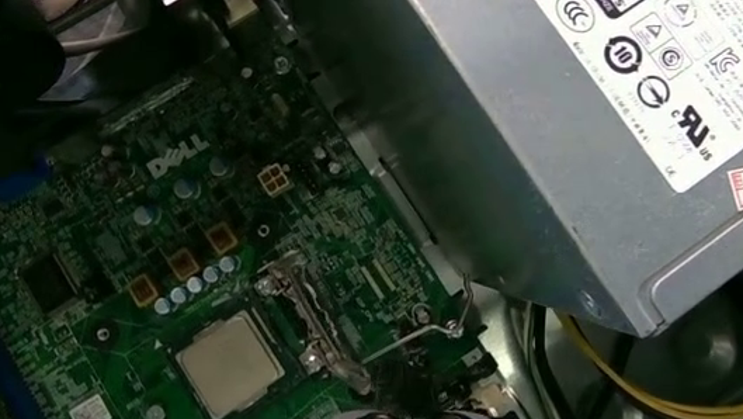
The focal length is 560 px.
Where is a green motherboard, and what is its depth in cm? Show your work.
Position in the image: (207, 270)
Edge pixels: (40, 408), (378, 188)
Apparent span = √((378 - 40)² + (408 - 188)²) = 403 px
Physical span ≈ 15.9 cm
Distance = focal length × physical span / apparent span = 560 × 15.9 / 403 = 22.1 cm
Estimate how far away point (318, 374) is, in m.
0.222
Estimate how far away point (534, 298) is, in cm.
14.2
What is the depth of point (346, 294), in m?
0.228
